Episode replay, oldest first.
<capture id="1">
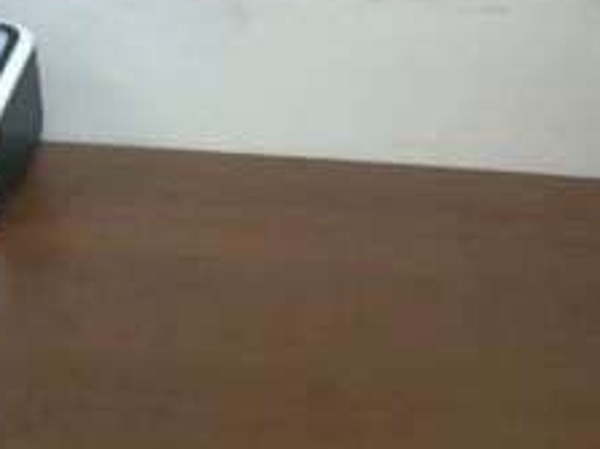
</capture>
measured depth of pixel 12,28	563mm
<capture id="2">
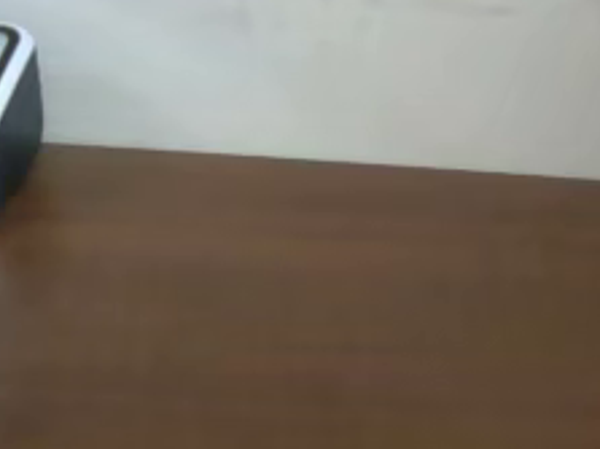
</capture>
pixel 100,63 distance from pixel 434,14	229mm
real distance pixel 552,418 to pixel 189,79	354mm
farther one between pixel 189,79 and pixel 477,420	pixel 189,79
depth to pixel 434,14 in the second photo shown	578mm
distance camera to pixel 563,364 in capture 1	416mm
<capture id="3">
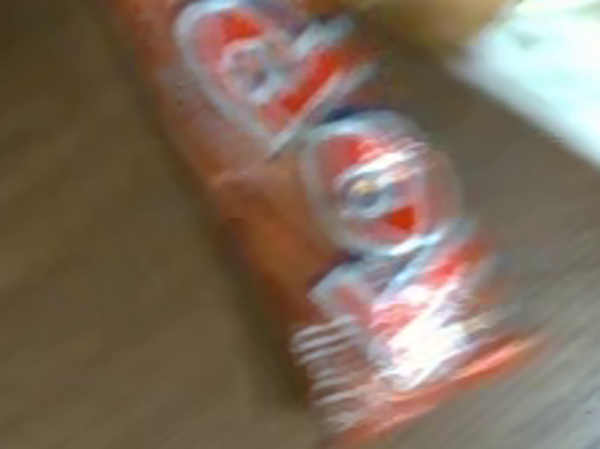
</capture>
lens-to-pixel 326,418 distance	203mm
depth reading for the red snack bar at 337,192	183mm
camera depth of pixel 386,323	187mm
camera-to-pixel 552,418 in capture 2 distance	380mm
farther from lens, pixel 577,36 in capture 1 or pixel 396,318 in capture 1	pixel 577,36 in capture 1
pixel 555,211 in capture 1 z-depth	573mm
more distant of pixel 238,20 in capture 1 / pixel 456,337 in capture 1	pixel 238,20 in capture 1
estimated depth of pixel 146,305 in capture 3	198mm
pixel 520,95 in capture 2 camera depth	597mm
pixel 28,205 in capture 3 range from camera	193mm
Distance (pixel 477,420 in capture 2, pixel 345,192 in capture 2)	242mm
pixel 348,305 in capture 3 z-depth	187mm
